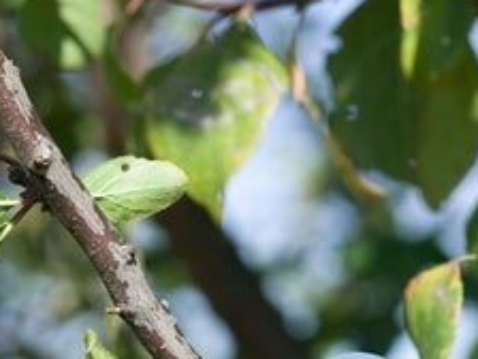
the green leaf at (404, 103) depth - 388 mm
